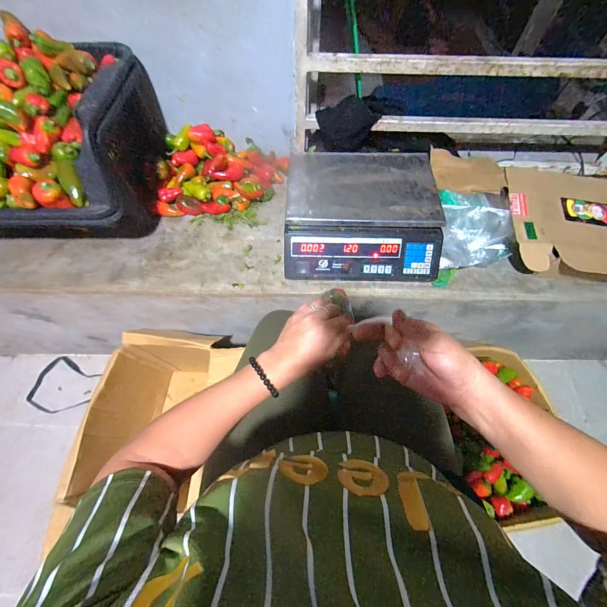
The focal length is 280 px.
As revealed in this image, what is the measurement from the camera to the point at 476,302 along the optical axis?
0.65 metres

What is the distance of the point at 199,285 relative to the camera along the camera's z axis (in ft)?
2.08

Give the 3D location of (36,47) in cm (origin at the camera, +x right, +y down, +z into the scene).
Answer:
(-53.4, -51.1, 55.6)

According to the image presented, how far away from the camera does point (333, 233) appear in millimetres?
590

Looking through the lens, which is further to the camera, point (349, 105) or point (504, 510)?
point (349, 105)

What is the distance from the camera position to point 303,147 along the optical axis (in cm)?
74.1

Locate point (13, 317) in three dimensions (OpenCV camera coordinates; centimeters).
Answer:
(-82.7, 4.1, 79.3)

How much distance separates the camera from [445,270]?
2.096ft

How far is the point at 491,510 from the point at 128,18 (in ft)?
4.22

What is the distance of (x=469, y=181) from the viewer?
69.9 cm

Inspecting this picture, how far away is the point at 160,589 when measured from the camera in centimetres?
16.7

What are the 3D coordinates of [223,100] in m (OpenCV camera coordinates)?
(-0.197, -0.504, 0.690)

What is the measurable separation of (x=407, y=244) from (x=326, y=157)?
0.28m

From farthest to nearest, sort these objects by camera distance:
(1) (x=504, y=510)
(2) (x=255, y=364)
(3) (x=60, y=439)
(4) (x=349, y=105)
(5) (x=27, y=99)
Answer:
(3) (x=60, y=439), (4) (x=349, y=105), (1) (x=504, y=510), (5) (x=27, y=99), (2) (x=255, y=364)

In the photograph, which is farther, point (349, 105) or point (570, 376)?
point (570, 376)

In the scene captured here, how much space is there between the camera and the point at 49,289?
66.9 cm

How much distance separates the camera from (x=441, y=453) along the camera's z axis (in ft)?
1.46

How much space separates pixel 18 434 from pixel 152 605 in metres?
1.13

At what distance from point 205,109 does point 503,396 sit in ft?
2.82

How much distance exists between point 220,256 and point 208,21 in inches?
18.43

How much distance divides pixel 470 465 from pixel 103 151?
1020mm

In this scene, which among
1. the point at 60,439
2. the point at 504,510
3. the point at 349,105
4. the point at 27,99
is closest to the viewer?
the point at 27,99

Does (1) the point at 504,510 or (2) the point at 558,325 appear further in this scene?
(2) the point at 558,325
